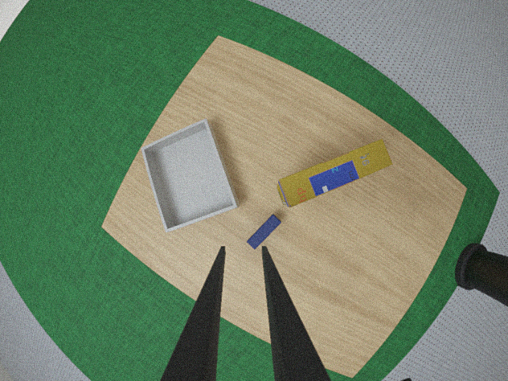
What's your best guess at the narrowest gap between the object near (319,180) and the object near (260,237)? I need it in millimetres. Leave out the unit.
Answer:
19
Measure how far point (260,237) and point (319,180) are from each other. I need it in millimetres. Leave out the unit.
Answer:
147
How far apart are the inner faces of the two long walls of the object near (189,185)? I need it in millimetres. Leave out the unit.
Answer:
103
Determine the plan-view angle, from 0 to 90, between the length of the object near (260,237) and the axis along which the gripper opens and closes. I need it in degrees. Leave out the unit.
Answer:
46
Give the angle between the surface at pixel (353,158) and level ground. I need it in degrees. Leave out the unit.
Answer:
0
